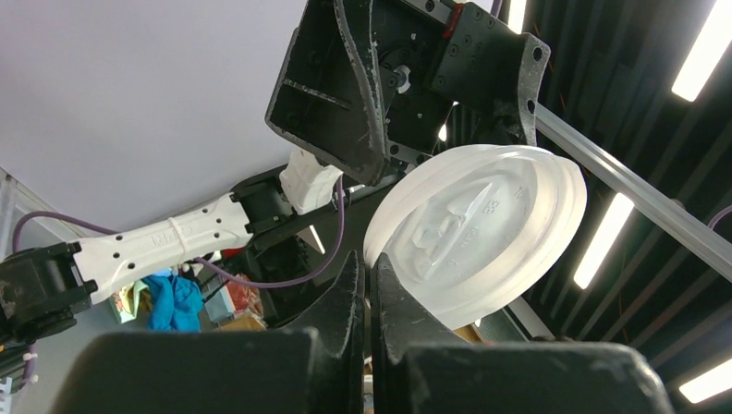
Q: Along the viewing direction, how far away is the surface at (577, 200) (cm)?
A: 16.1
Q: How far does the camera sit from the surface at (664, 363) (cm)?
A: 327.5
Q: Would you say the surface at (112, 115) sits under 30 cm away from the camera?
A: no
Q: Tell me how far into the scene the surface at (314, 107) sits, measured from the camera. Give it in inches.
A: 7.3
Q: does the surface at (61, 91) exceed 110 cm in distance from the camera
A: no
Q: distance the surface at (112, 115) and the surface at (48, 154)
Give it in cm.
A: 12.2
